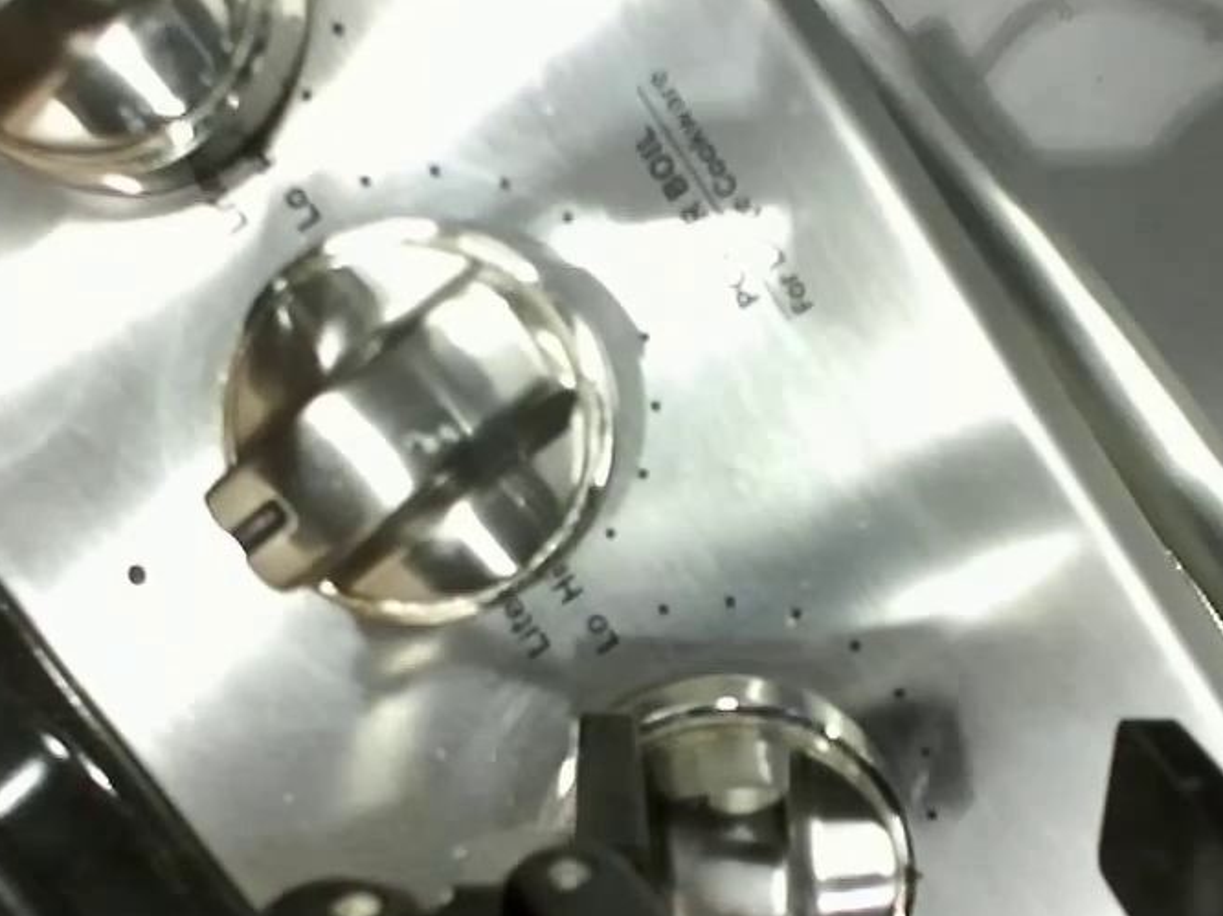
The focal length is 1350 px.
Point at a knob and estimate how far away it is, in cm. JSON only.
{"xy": [403, 496], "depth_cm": 16.4}
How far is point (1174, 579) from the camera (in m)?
0.19
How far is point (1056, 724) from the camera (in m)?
0.19
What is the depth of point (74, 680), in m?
0.21
